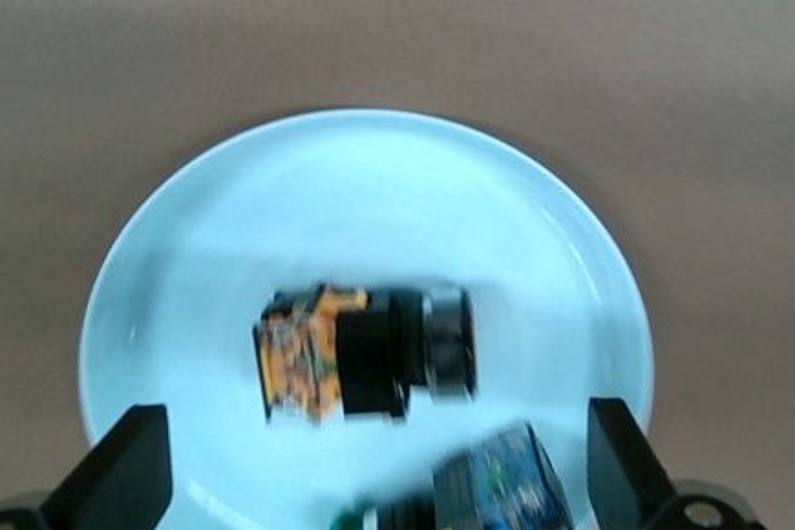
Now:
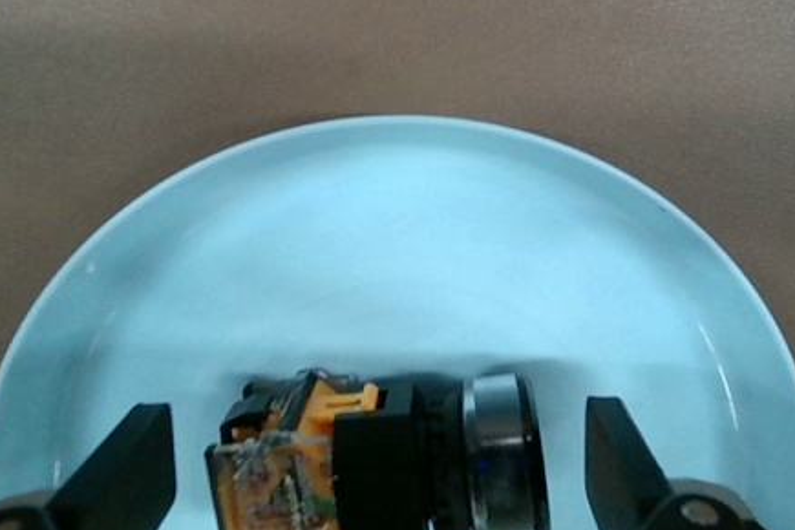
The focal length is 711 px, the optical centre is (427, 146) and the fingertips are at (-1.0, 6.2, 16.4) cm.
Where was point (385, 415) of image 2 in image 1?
[371, 312]
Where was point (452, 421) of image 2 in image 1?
[415, 316]
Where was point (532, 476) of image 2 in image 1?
[466, 352]
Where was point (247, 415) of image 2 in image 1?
[278, 310]
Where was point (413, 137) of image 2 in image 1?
[379, 125]
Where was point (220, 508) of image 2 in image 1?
[261, 365]
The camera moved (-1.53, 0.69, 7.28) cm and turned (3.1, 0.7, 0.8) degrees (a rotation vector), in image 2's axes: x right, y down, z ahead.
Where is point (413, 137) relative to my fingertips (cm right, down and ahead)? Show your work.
Same point in image 1: (379, 125)
Lens distortion: small
Corrected for the turn = (379, 125) rotated by (-3.1, -0.7, -0.8) degrees = (370, 164)
Disparity in x = 370 - 413 = -43 px
Pixels from centre = 370 - 427 = -57 px
Depth = (focal length * move right - pixels from centre * move ahead) / disparity = (711 * (-1.53) - (-57) * 7.28) / (-43) = (-1087.83 - (-414.96)) / (-43) = -672.87 / (-43) = 15.6 cm
Right of the camera = (x - centre x) * depth / focal length = (413 - 427) * 15.6 / 711 = -0.3 cm
Down from the camera = (y - centre y) * depth / focal length = (137 - 146) * 15.6 / 711 = -0.2 cm
Offset = (right, down, depth) - fingertips = (-0.3, -0.2, 15.6) - (-1.0, 6.2, 16.4) = (0.7, -6.4, -0.8) cm
If I closed now, would that point be between the fingertips? no
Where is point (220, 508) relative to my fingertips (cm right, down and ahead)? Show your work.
Same point in image 1: (261, 365)
Lens distortion: small
Corrected for the turn = (261, 365) rotated by (-3.1, -0.7, -0.8) degrees = (252, 411)
Disparity in y = 411 - 508 = -97 px
Pixels from centre = 411 - 146 = 265 px
Depth = (focal length * move down - pixels from centre * move ahead) / disparity = (711 * 0.69 - 265 * 7.28) / (-97) = (490.59 - 1929.2) / (-97) = -1438.61 / (-97) = 14.8 cm
Right of the camera = (x - centre x) * depth / focal length = (220 - 427) * 14.8 / 711 = -4.3 cm
Down from the camera = (y - centre y) * depth / focal length = (508 - 146) * 14.8 / 711 = 7.5 cm
Offset = (right, down, depth) - fingertips = (-4.3, 7.5, 14.8) - (-1.0, 6.2, 16.4) = (-3.3, 1.3, -1.6) cm
If I closed now, would that point be between the fingertips? maybe
